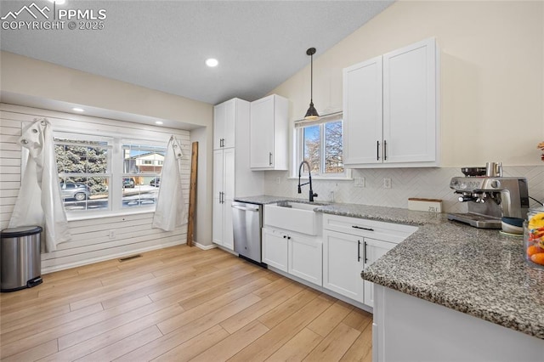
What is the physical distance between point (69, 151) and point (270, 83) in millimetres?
3149

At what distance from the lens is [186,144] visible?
4.36m

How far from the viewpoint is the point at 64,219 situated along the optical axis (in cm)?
305

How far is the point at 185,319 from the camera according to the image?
205 centimetres

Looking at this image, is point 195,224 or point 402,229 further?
point 195,224

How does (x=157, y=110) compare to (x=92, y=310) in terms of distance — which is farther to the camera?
(x=157, y=110)

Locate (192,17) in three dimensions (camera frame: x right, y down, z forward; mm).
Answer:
(-836, -1722, 2389)

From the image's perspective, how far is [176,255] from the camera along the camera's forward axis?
3.70 metres

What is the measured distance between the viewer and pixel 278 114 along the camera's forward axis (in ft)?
11.5

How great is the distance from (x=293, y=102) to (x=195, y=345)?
3285mm

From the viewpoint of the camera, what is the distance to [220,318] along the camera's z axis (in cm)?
207

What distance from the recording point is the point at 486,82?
6.66 ft

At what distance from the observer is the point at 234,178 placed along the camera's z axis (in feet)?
12.0

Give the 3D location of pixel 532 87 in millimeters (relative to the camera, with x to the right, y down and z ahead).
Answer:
(2104, -759, 1833)

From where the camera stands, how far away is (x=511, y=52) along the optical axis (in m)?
1.92

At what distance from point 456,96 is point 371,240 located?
1621 millimetres

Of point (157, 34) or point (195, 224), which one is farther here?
point (195, 224)

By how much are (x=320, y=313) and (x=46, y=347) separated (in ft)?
7.25

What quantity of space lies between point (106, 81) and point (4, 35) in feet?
2.94

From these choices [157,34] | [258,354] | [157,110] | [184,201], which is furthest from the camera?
[184,201]

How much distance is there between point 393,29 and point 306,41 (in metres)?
1.01

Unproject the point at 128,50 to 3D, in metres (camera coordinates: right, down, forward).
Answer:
(-1.68, -1.53, 2.66)

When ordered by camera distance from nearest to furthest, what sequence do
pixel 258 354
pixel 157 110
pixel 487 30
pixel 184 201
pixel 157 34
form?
pixel 258 354, pixel 487 30, pixel 157 34, pixel 157 110, pixel 184 201
